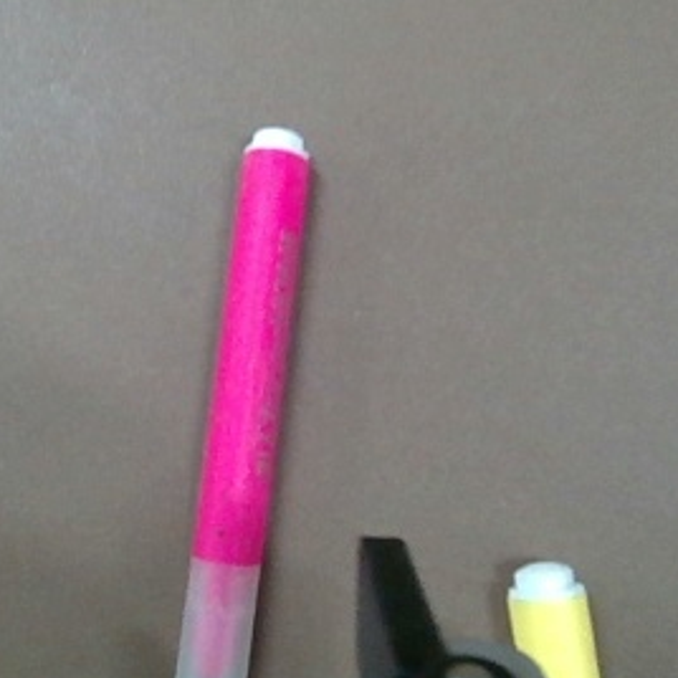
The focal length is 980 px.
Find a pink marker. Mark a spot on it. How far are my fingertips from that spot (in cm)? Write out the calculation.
Where the fingertips would meet: at (168, 621), depth ≈ 16.4 cm
Pink marker: at (249, 431), depth ≈ 21.3 cm
Ahead = object depth − fingertip depth = 21.3 − 16.4 = 4.9 cm
Right of the fingertips ≈ 1.5 cm
Down from the fingertips ≈ -2.3 cm
Total distance = √(ahead² + right² + down²) = √(4.9² + 1.5² + (-2.3)²) = 5.6 cm
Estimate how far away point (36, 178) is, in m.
0.243
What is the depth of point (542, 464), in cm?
21.1
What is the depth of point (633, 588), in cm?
20.3
